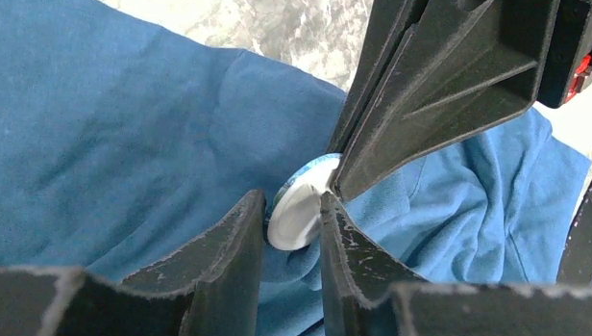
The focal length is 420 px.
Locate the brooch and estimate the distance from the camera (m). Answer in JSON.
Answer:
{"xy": [296, 216], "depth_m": 0.146}

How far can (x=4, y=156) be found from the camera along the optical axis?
17.1cm

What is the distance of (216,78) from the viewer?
22.2 centimetres

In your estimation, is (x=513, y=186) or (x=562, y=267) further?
(x=562, y=267)

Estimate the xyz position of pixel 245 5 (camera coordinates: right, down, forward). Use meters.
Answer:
(-0.029, -0.095, 0.241)

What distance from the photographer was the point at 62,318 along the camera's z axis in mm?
33

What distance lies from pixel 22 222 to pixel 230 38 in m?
0.136

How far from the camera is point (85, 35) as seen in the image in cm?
19.2

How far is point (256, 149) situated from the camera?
209 mm

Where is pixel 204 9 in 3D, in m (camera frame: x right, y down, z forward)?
(-0.050, -0.087, 0.226)

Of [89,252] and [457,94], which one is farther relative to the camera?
[89,252]

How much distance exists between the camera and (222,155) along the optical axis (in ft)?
0.709

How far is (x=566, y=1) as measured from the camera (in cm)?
11.4

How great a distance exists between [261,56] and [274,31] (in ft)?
0.113

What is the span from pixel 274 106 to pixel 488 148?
7.08 inches

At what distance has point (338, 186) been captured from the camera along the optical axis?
14.6 cm

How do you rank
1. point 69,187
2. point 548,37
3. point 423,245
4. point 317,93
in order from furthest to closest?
point 423,245 → point 317,93 → point 69,187 → point 548,37

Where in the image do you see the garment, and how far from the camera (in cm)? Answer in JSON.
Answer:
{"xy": [48, 131], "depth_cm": 18.0}

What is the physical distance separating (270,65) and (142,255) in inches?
4.39
